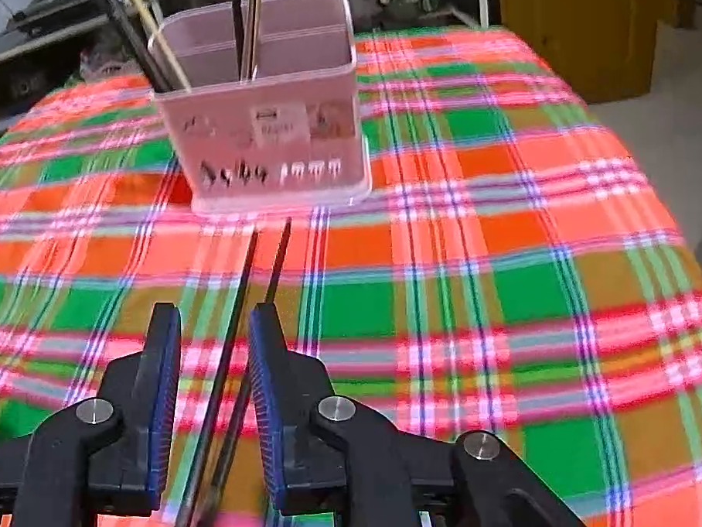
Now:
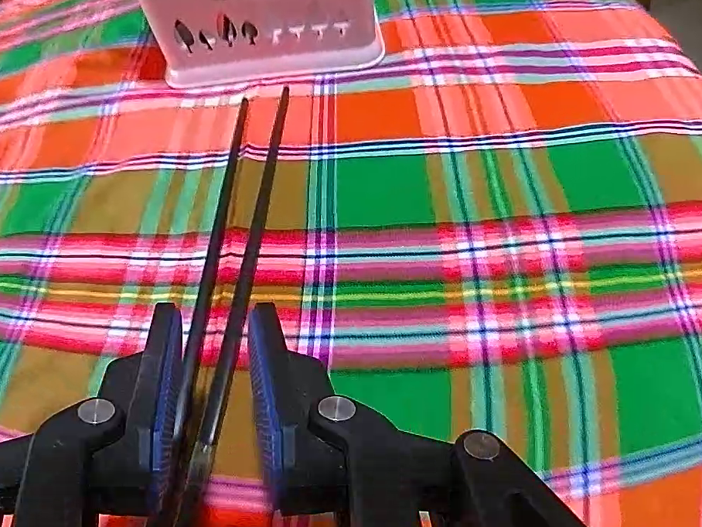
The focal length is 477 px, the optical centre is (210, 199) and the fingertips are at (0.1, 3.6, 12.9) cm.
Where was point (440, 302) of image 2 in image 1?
[391, 394]
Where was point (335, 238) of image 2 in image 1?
[318, 344]
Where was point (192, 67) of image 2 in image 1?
[213, 198]
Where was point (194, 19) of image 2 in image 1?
[216, 161]
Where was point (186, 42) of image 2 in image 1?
[209, 178]
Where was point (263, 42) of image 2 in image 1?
[271, 181]
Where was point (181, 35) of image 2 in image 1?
[205, 173]
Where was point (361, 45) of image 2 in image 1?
[351, 183]
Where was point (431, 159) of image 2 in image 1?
[398, 283]
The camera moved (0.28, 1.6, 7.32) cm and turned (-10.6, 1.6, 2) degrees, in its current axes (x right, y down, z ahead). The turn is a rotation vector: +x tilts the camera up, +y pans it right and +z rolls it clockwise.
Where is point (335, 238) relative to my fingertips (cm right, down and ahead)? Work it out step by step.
In image 1: (318, 344)
Lens distortion: too large to triangulate
Depth ≈ 20.2 cm
Right of the camera ≈ 5.5 cm
Down from the camera ≈ 1.7 cm
Offset = (right, down, depth) − fingertips = (5.5, 1.7, 20.2) − (0.1, 3.6, 12.9) = (5.4, -1.9, 7.3) cm
Between the fingers? no
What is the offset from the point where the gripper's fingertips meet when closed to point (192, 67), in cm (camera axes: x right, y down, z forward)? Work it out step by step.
In image 1: (213, 198)
Lens distortion: too large to triangulate
Depth ≈ 30.9 cm
Right of the camera ≈ -1.2 cm
Down from the camera ≈ -8.7 cm
Offset = (right, down, depth) − fingertips = (-1.2, -8.7, 30.9) − (0.1, 3.6, 12.9) = (-1.3, -12.3, 18.0) cm
Between the fingers? no
